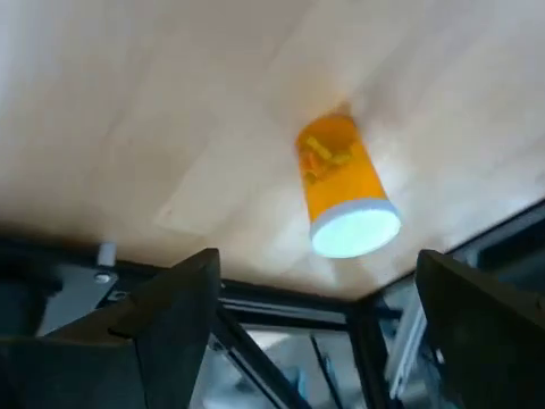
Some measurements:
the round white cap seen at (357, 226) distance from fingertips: 7.2 centimeters.
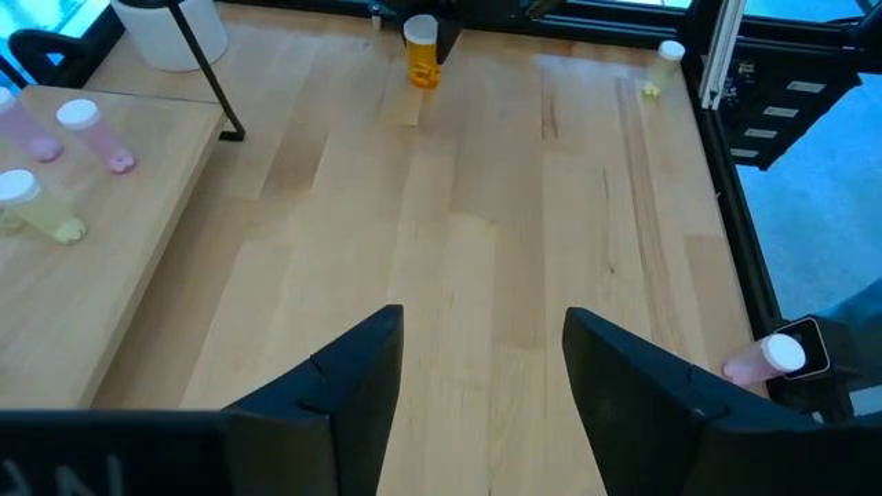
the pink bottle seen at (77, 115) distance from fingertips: 38.7 centimeters.
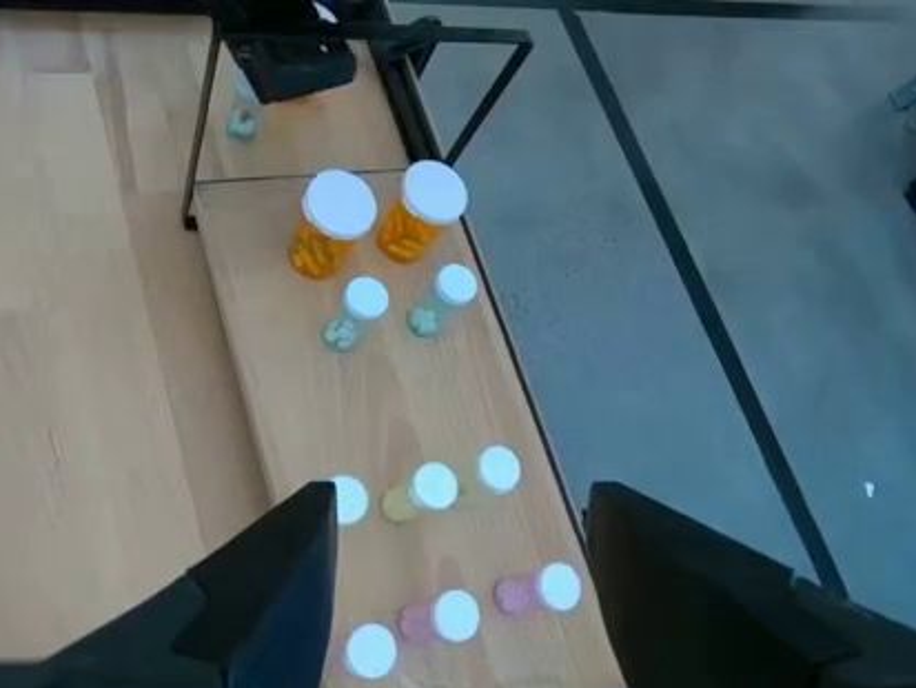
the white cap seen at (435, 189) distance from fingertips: 39.1 centimeters.
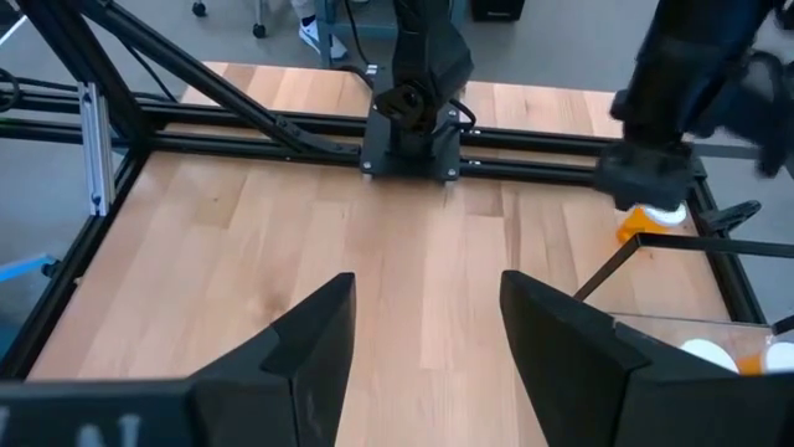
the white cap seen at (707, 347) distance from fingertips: 30.6 centimeters.
